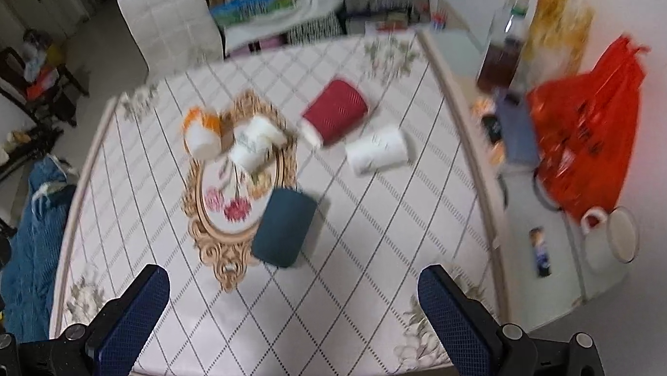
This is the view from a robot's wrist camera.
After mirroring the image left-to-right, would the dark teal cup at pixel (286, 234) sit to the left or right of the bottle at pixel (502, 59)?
right
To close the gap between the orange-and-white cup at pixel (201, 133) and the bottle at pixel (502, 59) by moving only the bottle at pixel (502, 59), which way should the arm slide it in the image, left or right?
left
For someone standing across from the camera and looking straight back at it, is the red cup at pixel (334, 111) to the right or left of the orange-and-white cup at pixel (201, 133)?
left
